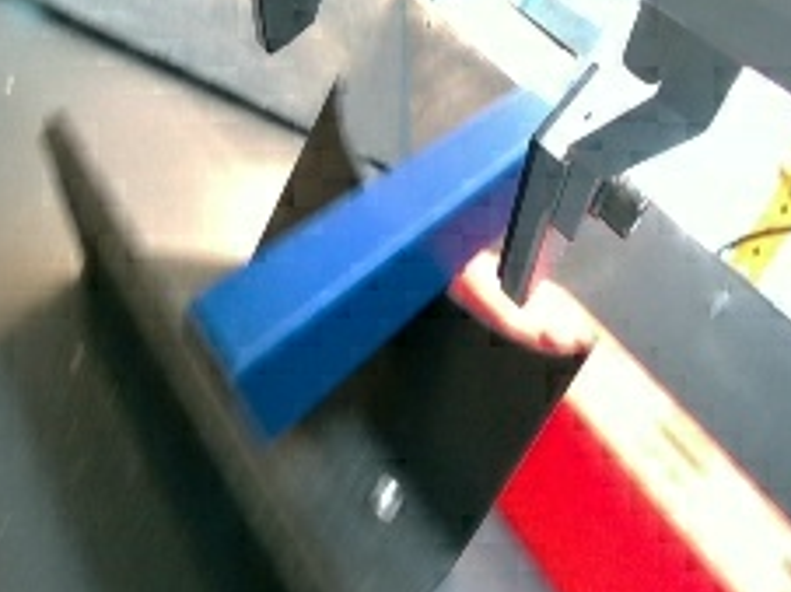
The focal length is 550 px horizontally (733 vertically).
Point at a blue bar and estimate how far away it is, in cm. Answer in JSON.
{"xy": [288, 327], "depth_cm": 12.4}
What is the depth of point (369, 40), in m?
0.604
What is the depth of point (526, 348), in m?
0.173
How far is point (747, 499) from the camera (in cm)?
31.3
